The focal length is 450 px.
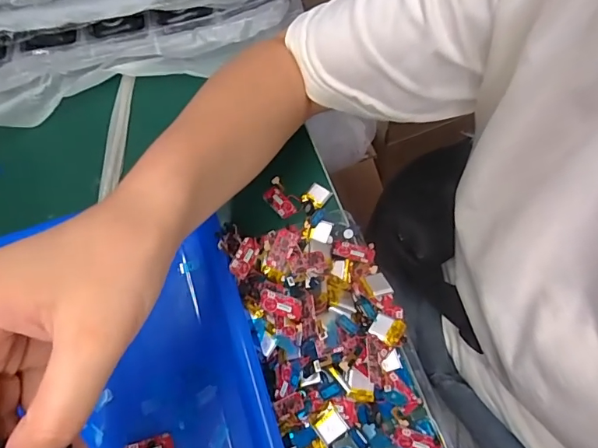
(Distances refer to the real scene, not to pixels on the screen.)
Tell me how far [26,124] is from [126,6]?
0.140 metres

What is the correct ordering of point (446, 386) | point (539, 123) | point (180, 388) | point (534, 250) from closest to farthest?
point (539, 123)
point (534, 250)
point (180, 388)
point (446, 386)

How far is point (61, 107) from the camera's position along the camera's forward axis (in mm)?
418

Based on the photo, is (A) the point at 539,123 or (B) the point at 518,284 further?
(B) the point at 518,284

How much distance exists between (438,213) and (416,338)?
0.143 m

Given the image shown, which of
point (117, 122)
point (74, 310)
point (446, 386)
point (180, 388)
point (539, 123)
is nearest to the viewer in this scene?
point (74, 310)

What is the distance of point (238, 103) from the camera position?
0.279 metres

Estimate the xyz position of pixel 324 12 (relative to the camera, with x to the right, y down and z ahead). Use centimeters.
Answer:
(1.7, -14.6, 31.1)

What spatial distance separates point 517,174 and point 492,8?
0.096 metres

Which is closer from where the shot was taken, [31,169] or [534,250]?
[534,250]

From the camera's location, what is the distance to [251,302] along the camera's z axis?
0.319 m

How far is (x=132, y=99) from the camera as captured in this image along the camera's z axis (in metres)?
0.402

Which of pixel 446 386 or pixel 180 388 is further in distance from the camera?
pixel 446 386

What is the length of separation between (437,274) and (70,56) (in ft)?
1.304

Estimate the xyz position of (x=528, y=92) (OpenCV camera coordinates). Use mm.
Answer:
(123, -70, 242)

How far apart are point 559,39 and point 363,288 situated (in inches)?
7.28

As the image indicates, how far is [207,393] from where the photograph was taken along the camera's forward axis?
0.302m

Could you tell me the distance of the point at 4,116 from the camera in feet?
1.313

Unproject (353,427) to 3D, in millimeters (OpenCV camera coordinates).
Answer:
(34, 127, 281)

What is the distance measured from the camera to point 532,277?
0.279 metres

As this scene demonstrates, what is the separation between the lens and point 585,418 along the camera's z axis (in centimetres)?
25.0

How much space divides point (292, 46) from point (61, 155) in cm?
24.4

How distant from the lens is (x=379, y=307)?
31.7cm
